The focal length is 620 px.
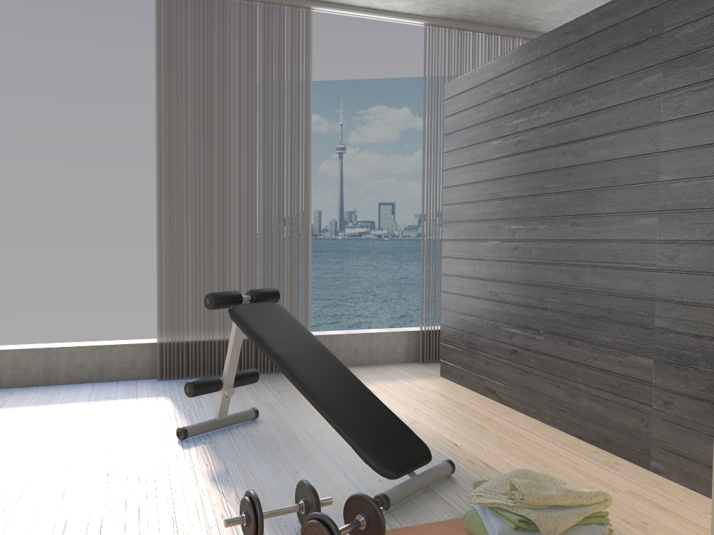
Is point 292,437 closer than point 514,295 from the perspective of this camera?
Yes

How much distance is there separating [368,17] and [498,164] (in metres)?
1.80

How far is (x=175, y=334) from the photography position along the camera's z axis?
4.37 metres

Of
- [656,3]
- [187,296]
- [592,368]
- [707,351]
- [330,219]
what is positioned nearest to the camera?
[707,351]

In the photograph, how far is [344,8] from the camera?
463cm

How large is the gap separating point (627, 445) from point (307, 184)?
282 cm

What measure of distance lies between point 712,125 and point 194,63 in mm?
3309

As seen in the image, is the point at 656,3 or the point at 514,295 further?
the point at 514,295

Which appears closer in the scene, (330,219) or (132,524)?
(132,524)

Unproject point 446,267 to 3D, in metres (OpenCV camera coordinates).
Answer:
(0.65, 0.00, 4.47)

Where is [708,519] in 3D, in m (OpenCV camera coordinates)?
(1.28, 0.92, 2.25)

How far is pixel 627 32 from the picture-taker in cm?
282

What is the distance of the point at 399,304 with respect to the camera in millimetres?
34013

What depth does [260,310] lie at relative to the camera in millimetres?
3018

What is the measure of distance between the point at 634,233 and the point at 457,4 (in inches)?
103

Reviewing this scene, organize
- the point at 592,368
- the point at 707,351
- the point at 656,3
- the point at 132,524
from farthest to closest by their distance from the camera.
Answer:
the point at 592,368 → the point at 656,3 → the point at 707,351 → the point at 132,524

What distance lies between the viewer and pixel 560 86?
327 cm

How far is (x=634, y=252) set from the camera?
2.79 meters

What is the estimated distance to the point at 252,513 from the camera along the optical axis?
1985mm

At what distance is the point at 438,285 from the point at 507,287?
133 centimetres

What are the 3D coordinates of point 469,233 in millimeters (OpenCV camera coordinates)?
(758, -228, 4163)

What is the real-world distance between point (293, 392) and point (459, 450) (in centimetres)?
142

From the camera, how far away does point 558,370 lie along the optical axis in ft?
10.8
